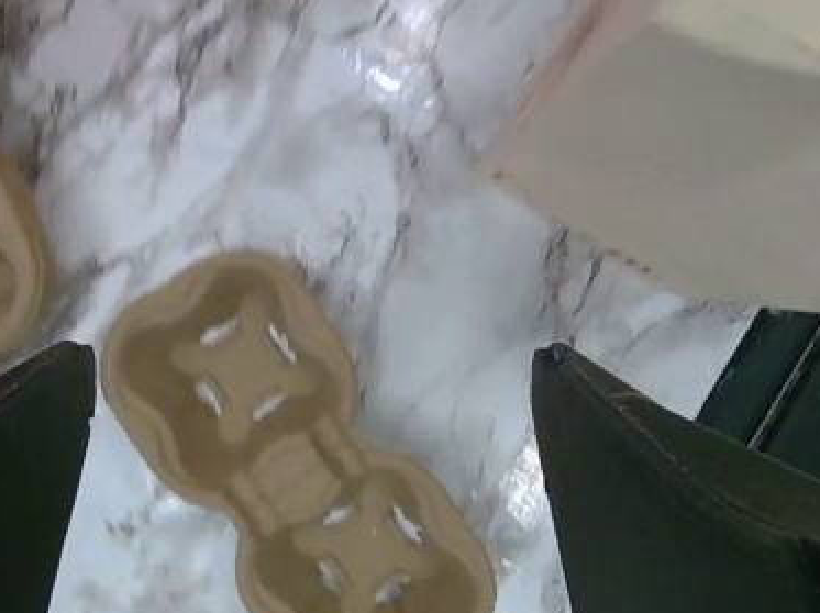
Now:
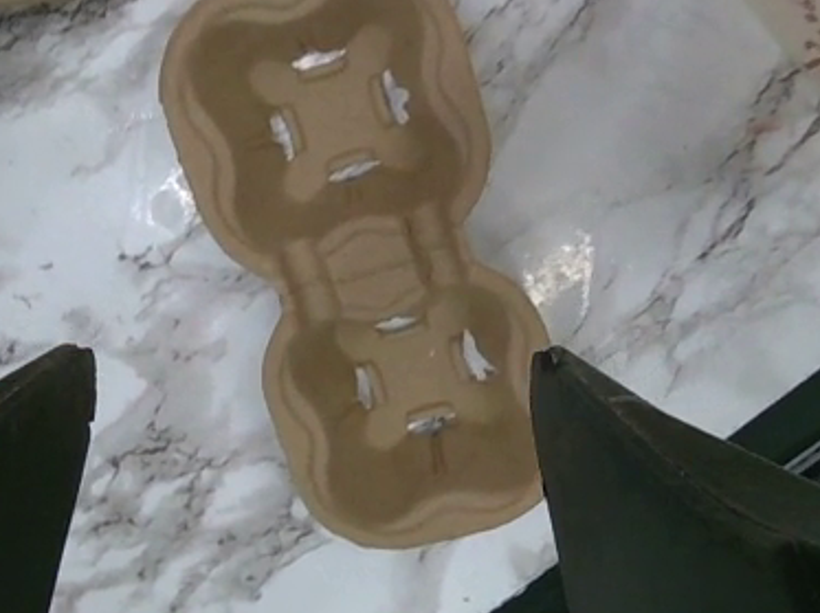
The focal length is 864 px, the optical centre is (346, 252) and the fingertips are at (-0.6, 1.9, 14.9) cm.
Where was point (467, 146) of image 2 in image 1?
[334, 365]
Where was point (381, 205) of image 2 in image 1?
[291, 427]
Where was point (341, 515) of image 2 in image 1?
out of view
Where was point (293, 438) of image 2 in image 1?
out of view
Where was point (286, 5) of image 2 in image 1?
[180, 304]
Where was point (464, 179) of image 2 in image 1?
[341, 389]
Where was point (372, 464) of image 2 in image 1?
out of view
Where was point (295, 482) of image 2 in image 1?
out of view
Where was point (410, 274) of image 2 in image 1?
[325, 474]
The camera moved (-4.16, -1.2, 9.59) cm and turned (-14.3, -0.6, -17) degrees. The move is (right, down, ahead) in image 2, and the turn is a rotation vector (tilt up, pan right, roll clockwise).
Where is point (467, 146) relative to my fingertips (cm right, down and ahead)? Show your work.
Match in image 1: (334, 365)
Lens distortion: small
Without the rotation = (334, 365) rotated by (14.3, 0.6, 17) degrees = (342, 144)
Parallax in x = 342 − 467 = -125 px
Pixels from centre = 342 − 346 = -4 px
Depth = (focal length × move right − pixels from centre × move ahead) ÷ parallax = (864 × (-4.16) − (-4) × 9.59) ÷ (-125) = (-3594.24 − (-38.36)) ÷ (-125) = -3555.88 ÷ (-125) = 28.4 cm
Right of the camera = (x − centre x) × depth ÷ focal length = (467 − 346) × 28.4 ÷ 864 = 4.0 cm
Down from the camera = (y − centre y) × depth ÷ focal length = (146 − 252) × 28.4 ÷ 864 = -3.5 cm
Offset = (right, down, depth) − fingertips = (4.0, -3.5, 28.4) − (-0.6, 1.9, 14.9) = (4.6, -5.4, 13.5) cm
Would closing now pinch that exact spot? no
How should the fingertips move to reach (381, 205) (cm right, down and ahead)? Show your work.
Match in image 1: (291, 427)
Lens distortion: small
Without the rotation = (291, 427) rotated by (14.3, 0.6, 17) degrees = (284, 190)
Parallax in x = 284 − 381 = -97 px
Pixels from centre = 284 − 346 = -62 px
Depth = (focal length × move right − pixels from centre × move ahead) ÷ parallax = (864 × (-4.16) − (-62) × 9.59) ÷ (-97) = (-3594.24 − (-594.58)) ÷ (-97) = -2999.66 ÷ (-97) = 30.9 cm
Right of the camera = (x − centre x) × depth ÷ focal length = (381 − 346) × 30.9 ÷ 864 = 1.3 cm
Down from the camera = (y − centre y) × depth ÷ focal length = (205 − 252) × 30.9 ÷ 864 = -1.7 cm
Offset = (right, down, depth) − fingertips = (1.3, -1.7, 30.9) − (-0.6, 1.9, 14.9) = (1.9, -3.6, 16.0) cm
Would closing now pinch that exact spot? no
